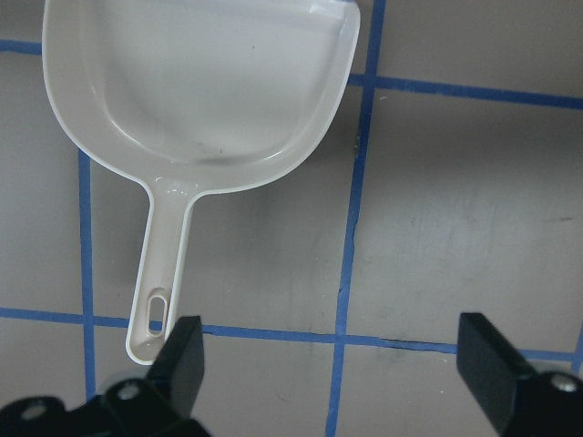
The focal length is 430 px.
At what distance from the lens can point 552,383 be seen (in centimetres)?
9.7

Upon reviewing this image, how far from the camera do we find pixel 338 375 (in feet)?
1.388

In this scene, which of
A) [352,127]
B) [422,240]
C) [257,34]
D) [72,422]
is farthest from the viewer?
[422,240]

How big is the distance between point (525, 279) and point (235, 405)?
0.309 metres

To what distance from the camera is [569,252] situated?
1.303 feet

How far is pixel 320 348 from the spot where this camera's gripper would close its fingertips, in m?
0.272

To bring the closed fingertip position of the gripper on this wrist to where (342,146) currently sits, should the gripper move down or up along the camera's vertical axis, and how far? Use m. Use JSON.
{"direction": "up", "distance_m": 0.101}

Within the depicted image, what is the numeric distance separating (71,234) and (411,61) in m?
0.336

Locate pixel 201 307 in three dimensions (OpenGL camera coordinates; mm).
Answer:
(-92, -85, -405)

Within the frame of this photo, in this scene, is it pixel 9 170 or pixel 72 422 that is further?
pixel 9 170

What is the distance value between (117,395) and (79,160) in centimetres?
32.9

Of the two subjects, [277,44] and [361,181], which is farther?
[361,181]

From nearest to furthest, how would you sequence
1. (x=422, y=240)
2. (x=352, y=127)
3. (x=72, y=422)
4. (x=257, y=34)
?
1. (x=72, y=422)
2. (x=257, y=34)
3. (x=352, y=127)
4. (x=422, y=240)

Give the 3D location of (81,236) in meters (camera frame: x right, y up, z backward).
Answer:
(-0.198, -0.017, -0.388)

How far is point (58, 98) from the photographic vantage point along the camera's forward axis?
1.034ft

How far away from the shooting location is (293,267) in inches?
15.62

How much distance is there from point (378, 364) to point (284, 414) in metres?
0.109

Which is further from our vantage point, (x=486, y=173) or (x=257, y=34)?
(x=486, y=173)

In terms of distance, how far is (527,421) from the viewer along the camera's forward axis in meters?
0.079

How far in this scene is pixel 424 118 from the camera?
1.205 feet

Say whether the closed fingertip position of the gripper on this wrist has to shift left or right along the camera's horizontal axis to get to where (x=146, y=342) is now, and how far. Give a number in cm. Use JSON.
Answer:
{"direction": "left", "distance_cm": 12.3}

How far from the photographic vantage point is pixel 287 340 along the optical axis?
1.356ft

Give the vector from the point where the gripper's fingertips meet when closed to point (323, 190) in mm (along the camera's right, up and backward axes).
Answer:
(11, 62, -222)

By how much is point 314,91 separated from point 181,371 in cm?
28.5

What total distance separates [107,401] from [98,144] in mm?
275

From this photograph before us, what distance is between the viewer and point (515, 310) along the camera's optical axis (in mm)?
410

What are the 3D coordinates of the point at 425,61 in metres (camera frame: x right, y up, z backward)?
(0.106, 0.131, -0.357)
